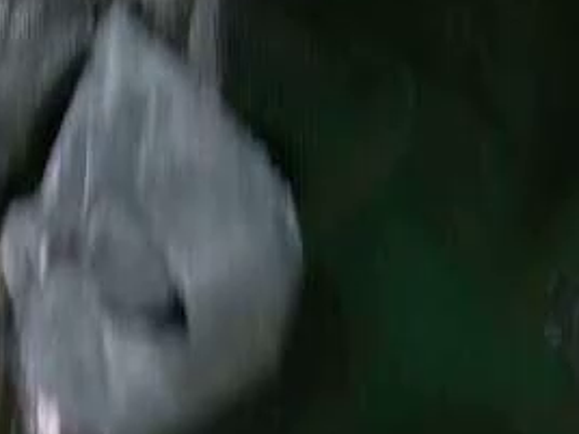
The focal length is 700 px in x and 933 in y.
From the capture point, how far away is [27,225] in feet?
0.429

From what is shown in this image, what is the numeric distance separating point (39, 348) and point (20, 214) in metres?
0.020

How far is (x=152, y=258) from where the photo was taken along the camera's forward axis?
13.0 cm

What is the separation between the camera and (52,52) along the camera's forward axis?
143 millimetres

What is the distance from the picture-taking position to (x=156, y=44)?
0.130 metres

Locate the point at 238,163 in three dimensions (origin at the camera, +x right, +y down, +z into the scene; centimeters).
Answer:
(-1.0, -0.7, 13.0)

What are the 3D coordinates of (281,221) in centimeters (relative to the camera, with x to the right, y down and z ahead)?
(-0.2, 0.1, 13.2)

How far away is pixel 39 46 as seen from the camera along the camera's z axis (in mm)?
143

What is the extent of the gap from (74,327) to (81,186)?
20 millimetres

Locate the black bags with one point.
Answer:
(463, 195)

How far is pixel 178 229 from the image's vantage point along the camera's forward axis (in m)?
0.130

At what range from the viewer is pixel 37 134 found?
5.69 inches

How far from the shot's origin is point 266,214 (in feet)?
0.428
